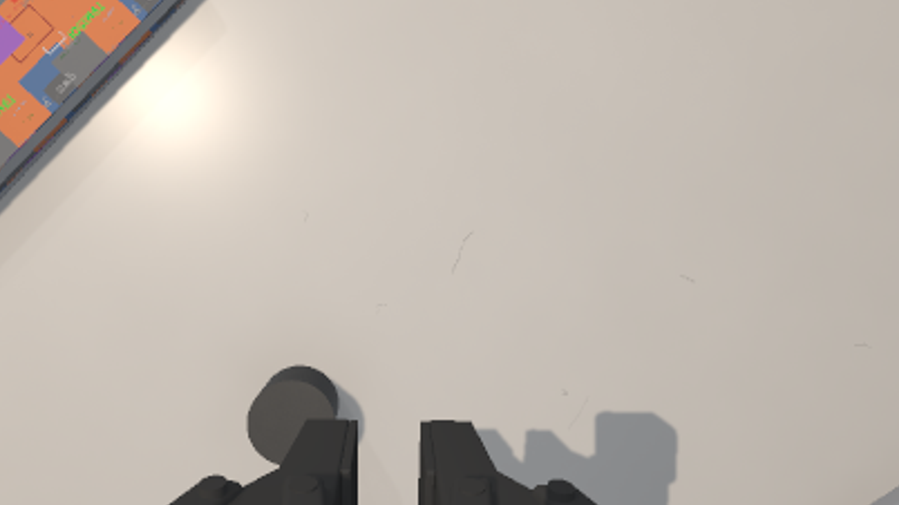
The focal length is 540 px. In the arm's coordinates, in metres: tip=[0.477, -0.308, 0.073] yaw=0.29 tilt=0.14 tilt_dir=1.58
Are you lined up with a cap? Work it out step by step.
Cap: pixel (289, 410)
Going straight down, the gripper lands at: (378, 349)
Gap right in the picture ~ -0.040 m
Gap up in the picture ~ -0.021 m
Picture right, in the arm's axes = (cos(yaw), sin(yaw)) = (cos(0.29), sin(0.29)) = (0.958, 0.286)
Picture up, in the arm's axes = (-sin(yaw), cos(yaw)) = (-0.286, 0.958)
Move = gap right * picture right + gap up * picture up = -0.040 * (0.958, 0.286) + (-0.021) * (-0.286, 0.958) = (-0.032, -0.032) m
New position = tip + move = (0.477, -0.308) + (-0.032, -0.032) = (0.445, -0.340) m
Length of the move = sqrt((-0.032)**2 + (-0.032)**2) = 0.045 m
Lined up (within 0.02 m)? 0.045 >= 0.02, so no
